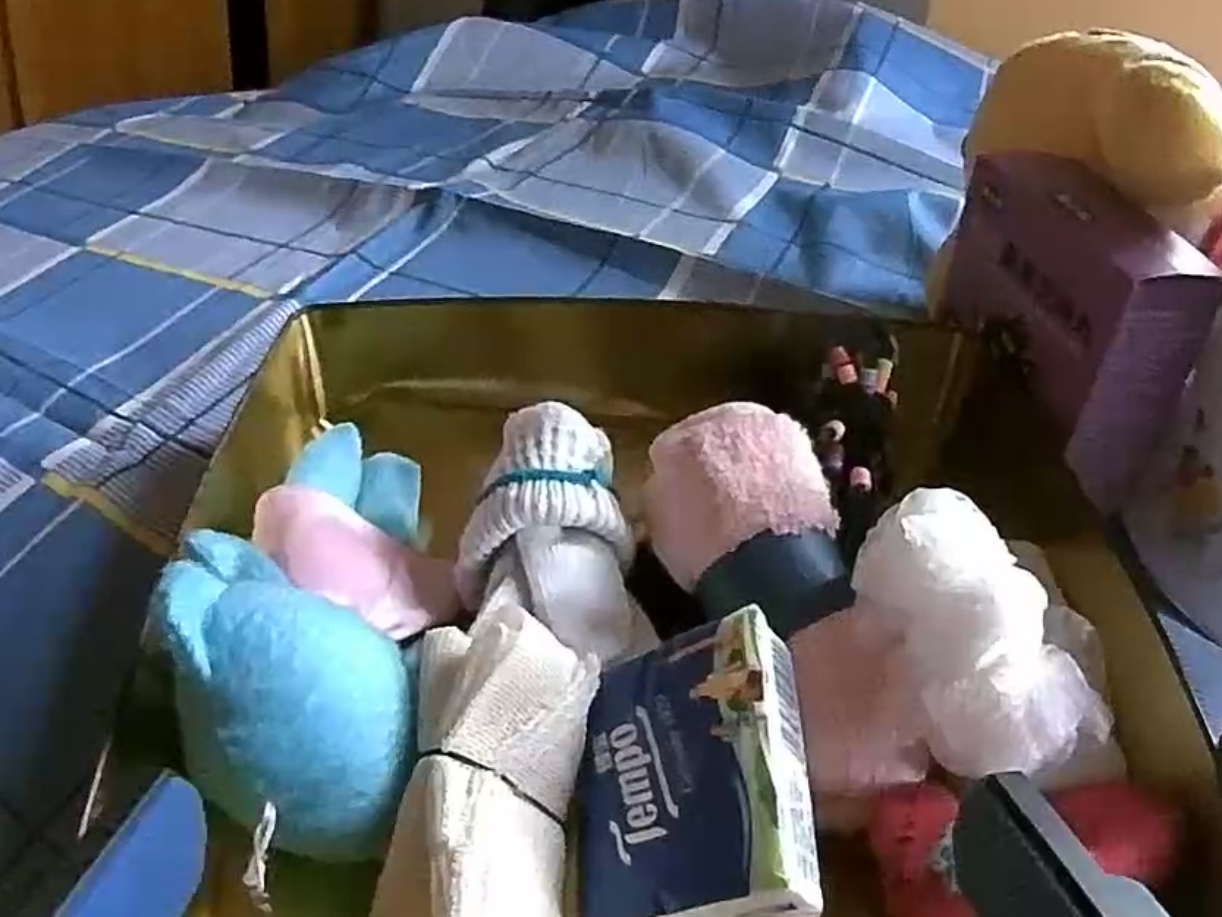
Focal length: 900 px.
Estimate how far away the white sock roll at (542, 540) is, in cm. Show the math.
Physical size ≈ 4.8 cm
Opposite edges: (458, 560), (625, 521)
Size in the image = √((625 - 458)² + (560 - 521)²) = 171 px
Distance from the camera = focal length × physical size / size in the image = 900 × 4.8 / 171 = 25.3 cm
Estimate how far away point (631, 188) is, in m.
0.532
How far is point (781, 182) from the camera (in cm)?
55.4
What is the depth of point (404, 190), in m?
0.499
